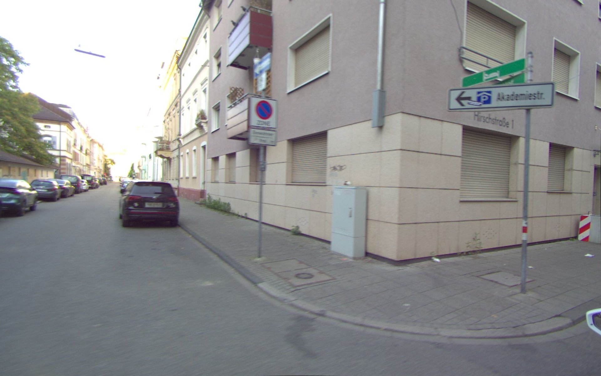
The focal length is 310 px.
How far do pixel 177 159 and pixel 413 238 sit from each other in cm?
2601

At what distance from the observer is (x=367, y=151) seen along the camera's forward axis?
6446 millimetres

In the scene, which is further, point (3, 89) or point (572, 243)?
point (3, 89)

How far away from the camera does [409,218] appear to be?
236 inches

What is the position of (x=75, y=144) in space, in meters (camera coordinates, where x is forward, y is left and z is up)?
(58.85, 43.35, 8.41)

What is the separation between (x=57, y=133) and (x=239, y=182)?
48156 millimetres

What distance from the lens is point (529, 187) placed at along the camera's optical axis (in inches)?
328

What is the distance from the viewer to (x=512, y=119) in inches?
305

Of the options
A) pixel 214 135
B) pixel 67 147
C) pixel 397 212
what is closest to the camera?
pixel 397 212

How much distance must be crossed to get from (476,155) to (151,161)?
5149 centimetres

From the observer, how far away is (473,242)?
23.2ft

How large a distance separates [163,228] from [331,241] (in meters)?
6.24

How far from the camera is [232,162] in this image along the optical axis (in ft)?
48.4

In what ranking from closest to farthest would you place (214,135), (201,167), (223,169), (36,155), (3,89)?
(223,169) → (214,135) → (201,167) → (3,89) → (36,155)

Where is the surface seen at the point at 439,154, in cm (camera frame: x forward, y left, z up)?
(632, -279, 69)

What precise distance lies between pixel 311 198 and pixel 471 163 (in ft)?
13.0

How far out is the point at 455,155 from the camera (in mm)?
6563

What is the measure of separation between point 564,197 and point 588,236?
1.28m

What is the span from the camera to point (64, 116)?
152 feet

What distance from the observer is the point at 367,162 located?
21.0 feet

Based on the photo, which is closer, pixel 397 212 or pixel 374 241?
pixel 397 212

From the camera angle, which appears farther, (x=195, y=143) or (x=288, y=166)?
(x=195, y=143)

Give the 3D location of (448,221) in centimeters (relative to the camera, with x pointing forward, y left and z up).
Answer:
(654, -308, -64)
